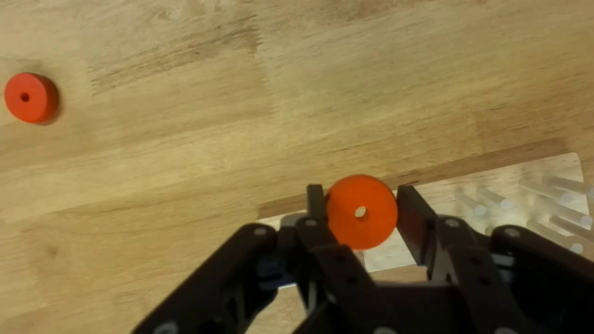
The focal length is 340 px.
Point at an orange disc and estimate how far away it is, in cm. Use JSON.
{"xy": [362, 209], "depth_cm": 16.6}
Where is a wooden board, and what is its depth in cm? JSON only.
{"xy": [386, 256], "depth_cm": 23.7}
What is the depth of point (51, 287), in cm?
28.4
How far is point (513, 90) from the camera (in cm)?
22.5
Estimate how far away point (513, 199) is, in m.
0.223
